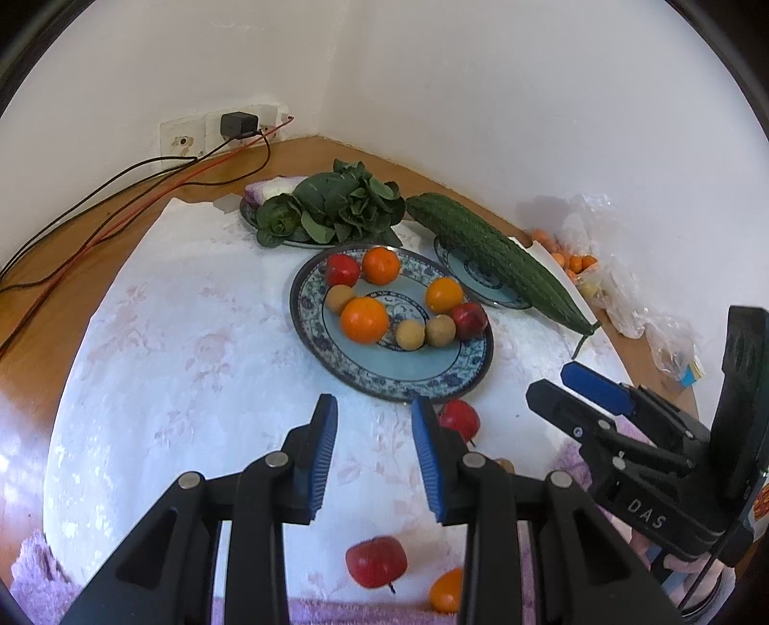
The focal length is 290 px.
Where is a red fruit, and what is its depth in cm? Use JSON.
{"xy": [378, 560], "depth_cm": 11.0}
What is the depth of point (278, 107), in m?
0.42
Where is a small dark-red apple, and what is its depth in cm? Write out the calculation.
Position in the image: (471, 319)
Endpoints: (465, 303), (475, 338)
Apparent size = √((475 - 465)² + (338 - 303)²) = 36 px
True size ≈ 3.0 cm
Depth = focal length · true size / apparent size = 290 · 3.0 / 36 = 24.2 cm
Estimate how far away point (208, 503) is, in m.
0.06
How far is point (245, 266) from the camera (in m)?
0.25
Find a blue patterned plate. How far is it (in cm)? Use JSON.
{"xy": [487, 287], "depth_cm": 32.6}
